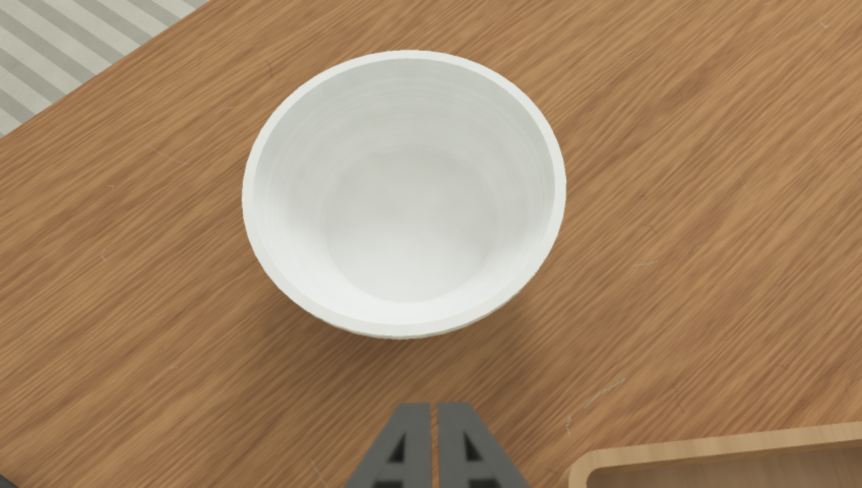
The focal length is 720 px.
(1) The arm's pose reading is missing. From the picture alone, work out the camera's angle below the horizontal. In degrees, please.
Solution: 66°
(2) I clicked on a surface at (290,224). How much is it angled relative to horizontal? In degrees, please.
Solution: 54°
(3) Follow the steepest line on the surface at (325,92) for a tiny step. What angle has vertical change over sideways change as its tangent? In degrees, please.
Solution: 78°
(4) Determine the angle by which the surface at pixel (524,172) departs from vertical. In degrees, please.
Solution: 32°
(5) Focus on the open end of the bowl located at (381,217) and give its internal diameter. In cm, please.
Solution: 10.6 cm
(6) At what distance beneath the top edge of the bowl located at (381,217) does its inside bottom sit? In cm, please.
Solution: 3.4 cm
